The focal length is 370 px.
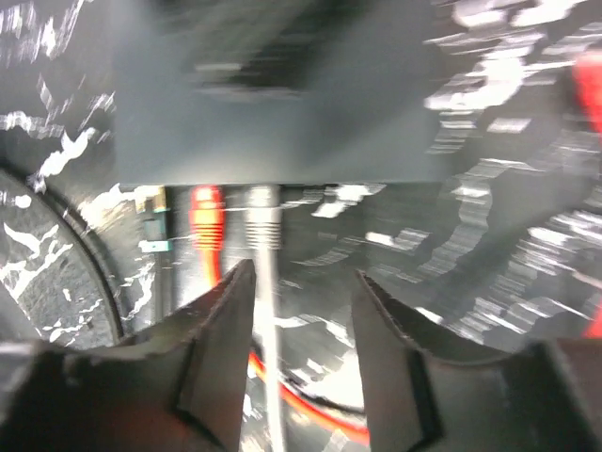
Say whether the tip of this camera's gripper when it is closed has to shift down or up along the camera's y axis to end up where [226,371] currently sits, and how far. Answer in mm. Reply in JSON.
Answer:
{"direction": "down", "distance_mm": 18}

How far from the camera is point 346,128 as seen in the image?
174 mm

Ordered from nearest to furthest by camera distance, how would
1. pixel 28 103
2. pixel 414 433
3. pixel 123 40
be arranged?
pixel 414 433 → pixel 123 40 → pixel 28 103

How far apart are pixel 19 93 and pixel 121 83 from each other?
0.07 metres

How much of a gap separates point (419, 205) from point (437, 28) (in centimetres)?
9.4

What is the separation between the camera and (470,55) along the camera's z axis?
196mm

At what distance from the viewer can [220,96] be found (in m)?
0.17

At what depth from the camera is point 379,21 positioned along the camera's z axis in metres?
0.17

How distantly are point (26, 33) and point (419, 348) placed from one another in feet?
0.79

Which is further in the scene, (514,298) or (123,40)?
(514,298)

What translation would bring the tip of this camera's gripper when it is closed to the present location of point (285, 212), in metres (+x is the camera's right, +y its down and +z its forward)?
(-0.009, -0.029, 0.053)

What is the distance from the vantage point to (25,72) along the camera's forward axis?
19.3 centimetres

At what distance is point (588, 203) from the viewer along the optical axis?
205 mm

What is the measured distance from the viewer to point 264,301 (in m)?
0.21

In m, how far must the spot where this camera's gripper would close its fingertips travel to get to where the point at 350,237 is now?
0.06

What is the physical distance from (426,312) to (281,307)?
0.08 metres

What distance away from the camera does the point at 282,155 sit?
174 mm

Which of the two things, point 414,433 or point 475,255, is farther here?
point 475,255

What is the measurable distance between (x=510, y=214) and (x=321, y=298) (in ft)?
0.38

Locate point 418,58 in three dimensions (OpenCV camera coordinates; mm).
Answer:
(53, -80, 170)

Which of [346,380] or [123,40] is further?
[346,380]

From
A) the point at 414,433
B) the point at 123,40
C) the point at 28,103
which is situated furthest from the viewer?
the point at 28,103

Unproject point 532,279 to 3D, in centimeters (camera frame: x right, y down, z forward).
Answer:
(13.0, 2.8, 20.8)

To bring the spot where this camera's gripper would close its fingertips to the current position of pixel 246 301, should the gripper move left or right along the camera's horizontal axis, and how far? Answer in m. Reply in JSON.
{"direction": "left", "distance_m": 0.018}

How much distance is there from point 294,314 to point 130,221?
105 millimetres

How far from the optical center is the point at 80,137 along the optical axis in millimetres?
197

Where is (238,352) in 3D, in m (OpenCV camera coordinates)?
(-0.021, 0.038, 0.114)
